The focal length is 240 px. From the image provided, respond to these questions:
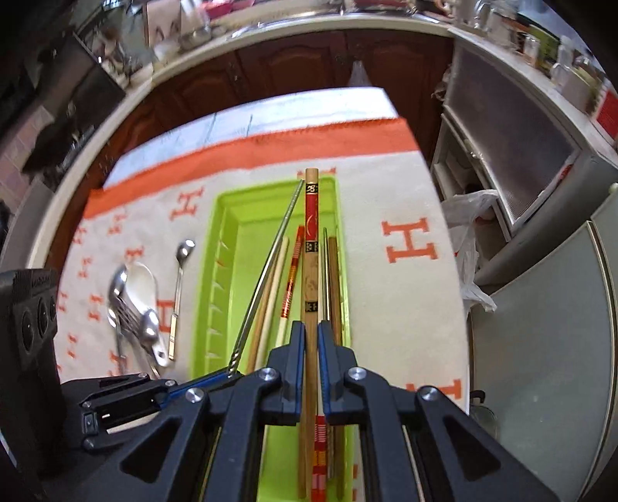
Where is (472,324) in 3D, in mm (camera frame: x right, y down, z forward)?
(537, 191, 626)

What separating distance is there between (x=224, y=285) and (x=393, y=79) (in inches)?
33.34

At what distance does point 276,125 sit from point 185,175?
158 millimetres

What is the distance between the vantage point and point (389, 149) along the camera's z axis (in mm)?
248

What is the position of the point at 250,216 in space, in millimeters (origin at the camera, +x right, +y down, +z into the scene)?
(-61, -51, 231)

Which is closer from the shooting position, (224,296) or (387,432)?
(387,432)

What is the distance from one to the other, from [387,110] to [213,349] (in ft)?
1.287

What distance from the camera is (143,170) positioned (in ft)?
1.132

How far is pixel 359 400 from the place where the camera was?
71 mm

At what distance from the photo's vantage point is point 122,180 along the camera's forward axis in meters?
0.366

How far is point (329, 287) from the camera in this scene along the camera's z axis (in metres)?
0.193

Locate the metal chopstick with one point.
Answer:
[266, 270]

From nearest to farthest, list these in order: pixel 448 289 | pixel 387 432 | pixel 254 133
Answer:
pixel 387 432, pixel 448 289, pixel 254 133

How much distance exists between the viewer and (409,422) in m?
0.062

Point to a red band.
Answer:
(311, 232)

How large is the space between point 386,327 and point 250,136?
32.1 cm

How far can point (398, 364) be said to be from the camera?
0.534 ft

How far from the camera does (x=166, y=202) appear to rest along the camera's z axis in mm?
286

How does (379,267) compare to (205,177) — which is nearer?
(379,267)
